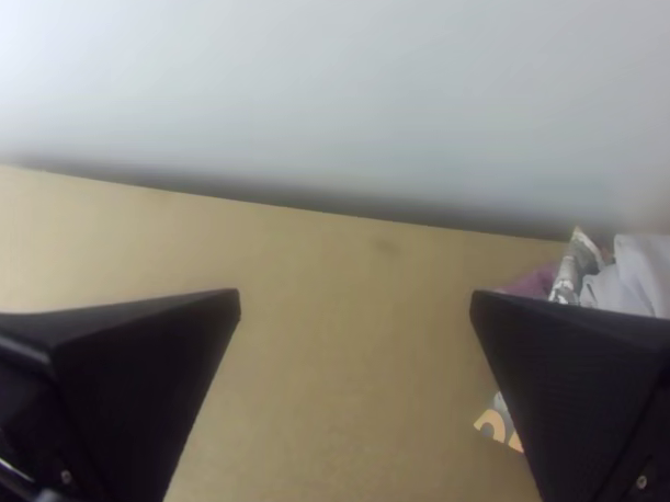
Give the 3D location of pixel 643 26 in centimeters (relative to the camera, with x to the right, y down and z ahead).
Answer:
(37.2, -25.8, 27.6)

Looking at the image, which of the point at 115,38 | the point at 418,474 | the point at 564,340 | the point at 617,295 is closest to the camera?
the point at 564,340

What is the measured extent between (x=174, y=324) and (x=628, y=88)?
0.543 metres

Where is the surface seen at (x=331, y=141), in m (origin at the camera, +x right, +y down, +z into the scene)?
(-0.005, -0.148, 0.498)

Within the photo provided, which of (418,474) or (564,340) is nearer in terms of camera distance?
(564,340)

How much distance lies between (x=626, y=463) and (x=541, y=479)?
3.2 cm

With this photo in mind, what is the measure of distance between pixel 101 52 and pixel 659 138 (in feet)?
2.792

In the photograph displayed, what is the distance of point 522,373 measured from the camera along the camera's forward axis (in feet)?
0.262

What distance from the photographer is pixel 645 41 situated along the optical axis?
28.9cm

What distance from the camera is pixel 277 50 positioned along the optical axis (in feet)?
1.323

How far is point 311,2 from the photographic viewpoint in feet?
1.151

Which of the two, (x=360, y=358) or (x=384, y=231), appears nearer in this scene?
(x=360, y=358)

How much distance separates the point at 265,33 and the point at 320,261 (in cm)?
27.6

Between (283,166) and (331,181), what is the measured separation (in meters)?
0.075

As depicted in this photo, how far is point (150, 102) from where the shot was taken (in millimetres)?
487

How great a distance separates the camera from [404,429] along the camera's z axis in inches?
11.81

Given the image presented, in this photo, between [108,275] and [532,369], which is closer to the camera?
[532,369]

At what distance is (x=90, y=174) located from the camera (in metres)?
0.636

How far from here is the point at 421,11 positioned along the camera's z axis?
0.340 meters

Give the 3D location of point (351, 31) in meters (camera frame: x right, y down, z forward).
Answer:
(0.016, -0.246, 0.372)

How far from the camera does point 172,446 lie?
7.2 centimetres

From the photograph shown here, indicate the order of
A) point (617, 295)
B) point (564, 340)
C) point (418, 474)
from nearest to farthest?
1. point (564, 340)
2. point (617, 295)
3. point (418, 474)

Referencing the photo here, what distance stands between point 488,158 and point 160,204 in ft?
1.459
